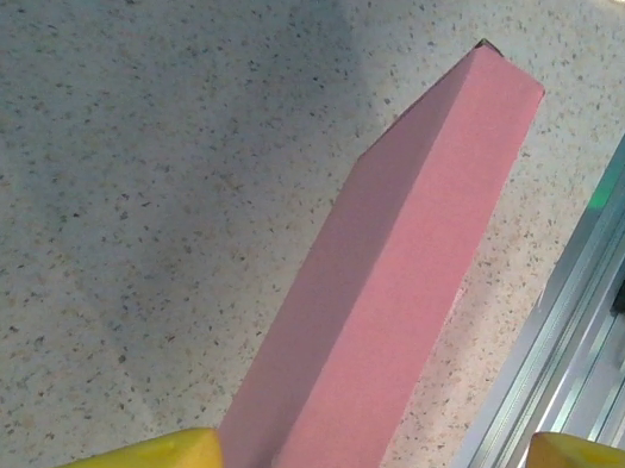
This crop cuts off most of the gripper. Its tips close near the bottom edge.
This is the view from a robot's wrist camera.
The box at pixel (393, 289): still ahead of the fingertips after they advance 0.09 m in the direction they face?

No.

